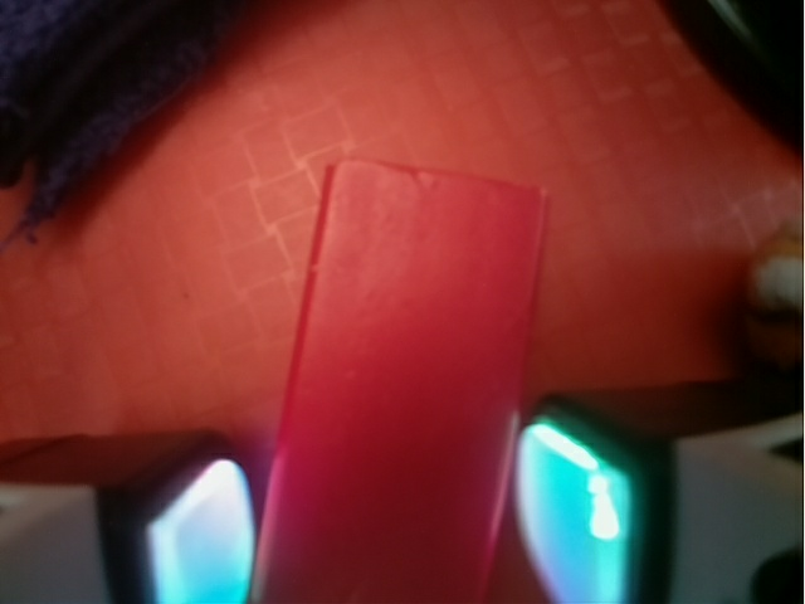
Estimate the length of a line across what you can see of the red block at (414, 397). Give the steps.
True size: about 2.8 cm
Edge pixels: (290, 377), (517, 415)
Apparent size = sqrt((517 - 290)^2 + (415 - 377)^2) = 230 px
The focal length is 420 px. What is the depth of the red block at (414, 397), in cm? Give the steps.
Depth = focal length * true size / apparent size = 420 * 2.8 / 230 = 5.1 cm
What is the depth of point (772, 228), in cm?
6.3
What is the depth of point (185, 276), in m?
0.068
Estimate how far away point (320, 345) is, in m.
0.051
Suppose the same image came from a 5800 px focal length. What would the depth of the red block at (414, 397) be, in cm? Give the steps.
Depth = focal length * true size / apparent size = 5800 * 2.8 / 230 = 70.6 cm
